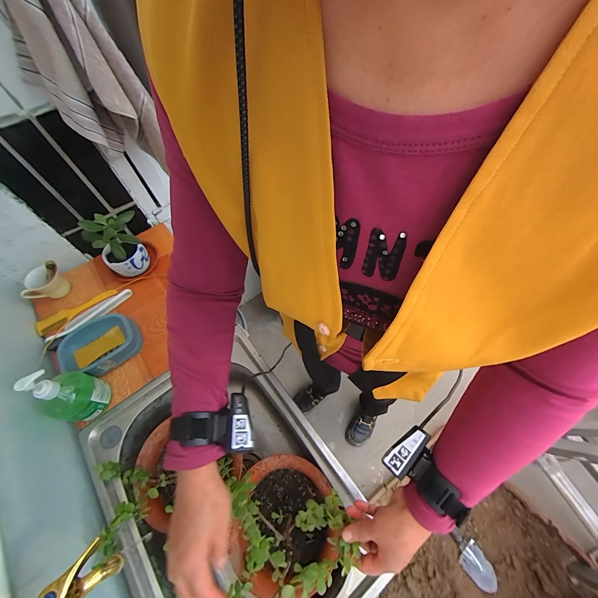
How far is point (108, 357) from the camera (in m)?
0.60
